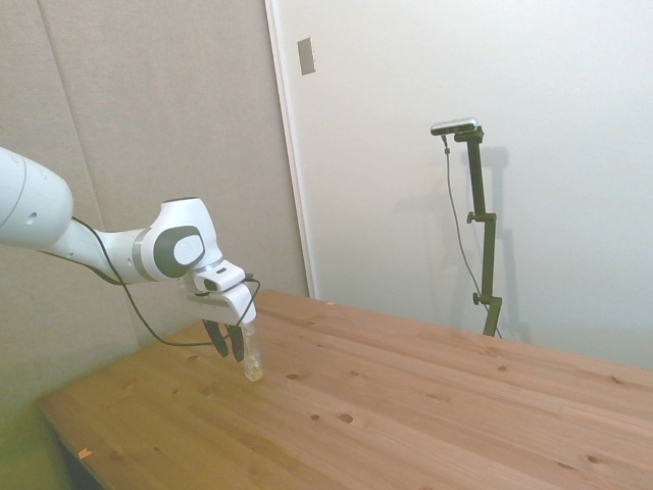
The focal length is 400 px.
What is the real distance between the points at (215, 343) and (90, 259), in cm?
30.8
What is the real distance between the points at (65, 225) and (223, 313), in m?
0.333
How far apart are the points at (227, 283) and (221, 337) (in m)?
0.190
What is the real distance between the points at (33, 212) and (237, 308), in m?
0.360
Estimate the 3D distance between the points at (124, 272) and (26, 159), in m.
0.250
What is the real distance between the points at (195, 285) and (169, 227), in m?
0.132
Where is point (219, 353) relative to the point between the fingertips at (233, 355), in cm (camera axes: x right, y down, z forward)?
-3.1, -0.2, 1.0
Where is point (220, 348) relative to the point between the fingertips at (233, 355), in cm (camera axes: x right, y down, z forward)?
-2.9, -1.2, 1.2
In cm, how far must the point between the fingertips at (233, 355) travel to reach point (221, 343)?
3.8
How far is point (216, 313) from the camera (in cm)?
79.5
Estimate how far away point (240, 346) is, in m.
0.817
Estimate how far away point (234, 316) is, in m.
0.762
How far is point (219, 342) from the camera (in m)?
0.865
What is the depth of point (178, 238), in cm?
66.9
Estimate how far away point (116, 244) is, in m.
0.688
